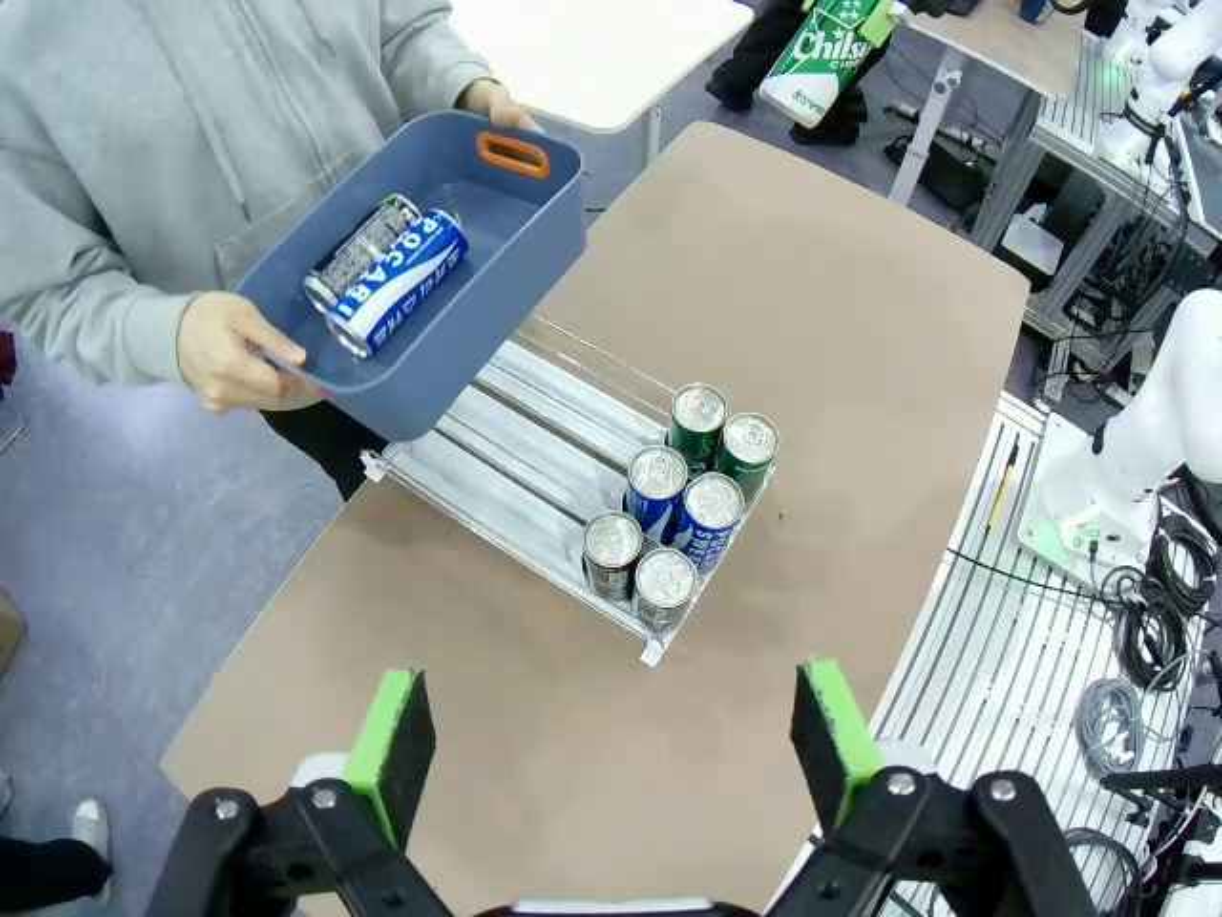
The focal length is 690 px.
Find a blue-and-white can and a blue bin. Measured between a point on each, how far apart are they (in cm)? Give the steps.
Blue-and-white can: at (711, 516), depth ~ 57.5 cm
Blue bin: at (506, 182), depth ~ 59.6 cm
Gap in the image plane ~ 35.5 cm
Depth gap = 59.6 - 57.5 = 2.1 cm
Total distance = sqrt(gap in the image plane**2 + depth gap**2) = sqrt(35.5**2 + 2.1**2) = 35.6 cm
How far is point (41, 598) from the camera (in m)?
1.512
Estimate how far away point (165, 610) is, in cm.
153.2
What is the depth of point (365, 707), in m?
0.632
